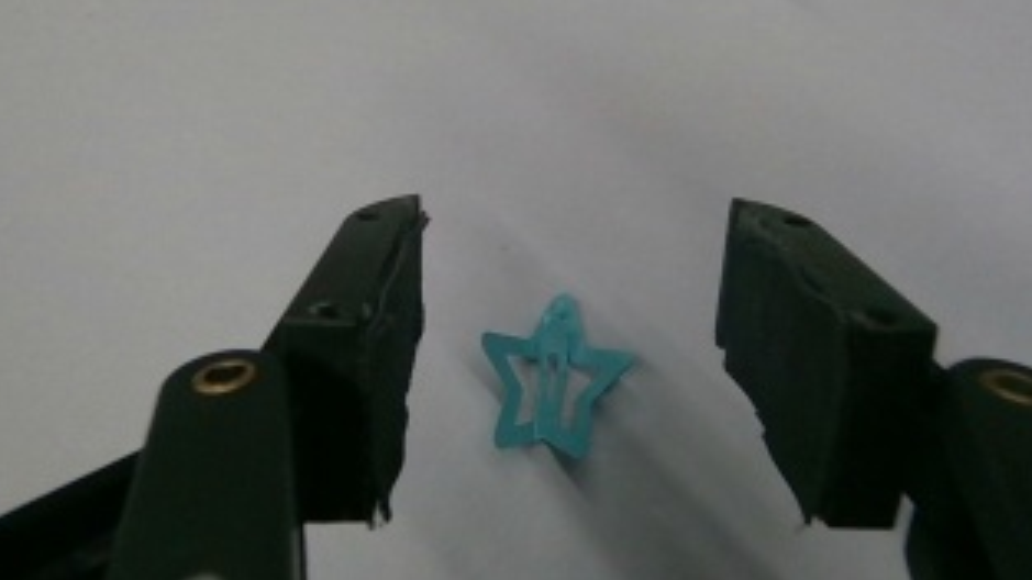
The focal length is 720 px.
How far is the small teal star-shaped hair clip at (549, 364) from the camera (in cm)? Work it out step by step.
Real size ~ 2.8 cm
Endpoints: (507, 446), (580, 306)
Size in pixels = sqrt((580 - 507)**2 + (446 - 306)**2) = 158 px
Distance = focal length * real size / size in pixels = 720 * 2.8 / 158 = 12.8 cm
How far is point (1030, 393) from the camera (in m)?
0.064
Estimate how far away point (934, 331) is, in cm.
6.6
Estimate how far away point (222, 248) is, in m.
0.148
